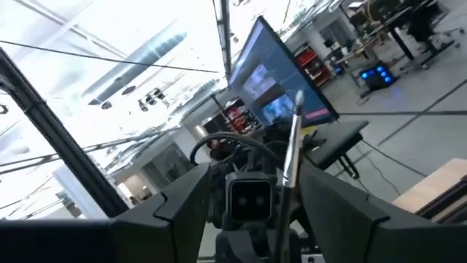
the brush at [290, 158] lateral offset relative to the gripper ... Right by 2.1 centimeters
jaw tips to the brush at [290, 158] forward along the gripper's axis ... 2.3 centimeters
